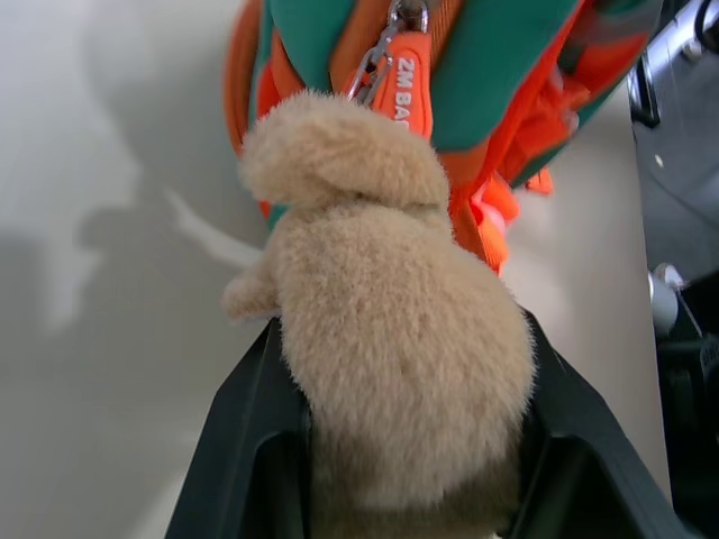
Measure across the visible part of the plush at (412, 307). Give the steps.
Actual size ≈ 3.5 cm
Endpoints: (285, 357), (496, 276)
Size in pixels = √((496 − 285)² + (357 − 276)²) = 226 px
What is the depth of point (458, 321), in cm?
6.2
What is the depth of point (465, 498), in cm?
6.4
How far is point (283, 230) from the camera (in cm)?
7.5
